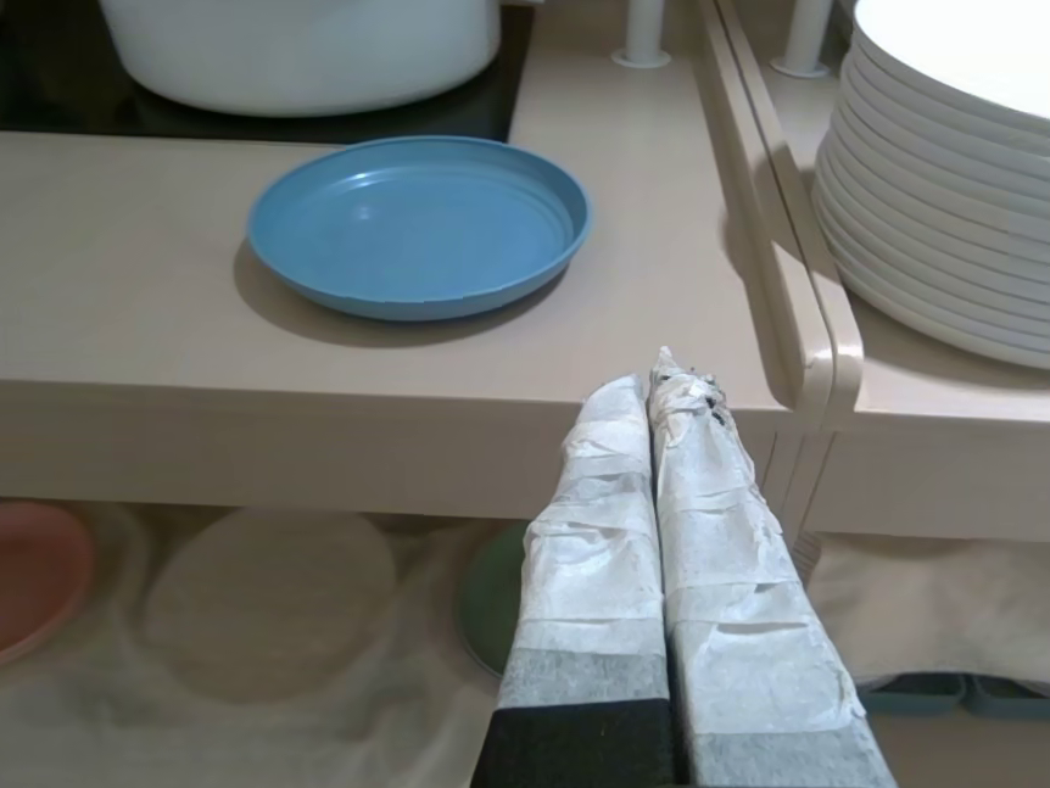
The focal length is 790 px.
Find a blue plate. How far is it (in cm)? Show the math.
Position in the image: (414, 228)
Endpoints: (249, 228), (588, 228)
Size in the image = 588 - 249 = 339 px
Actual size ≈ 18.9 cm
Distance from the camera = focal length * actual size / size in the image = 790 * 18.9 / 339 = 44.0 cm
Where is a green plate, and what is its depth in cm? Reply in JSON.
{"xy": [490, 583], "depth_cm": 76.1}
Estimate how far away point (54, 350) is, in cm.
38.5
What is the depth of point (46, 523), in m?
0.795
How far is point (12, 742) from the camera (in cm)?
69.3
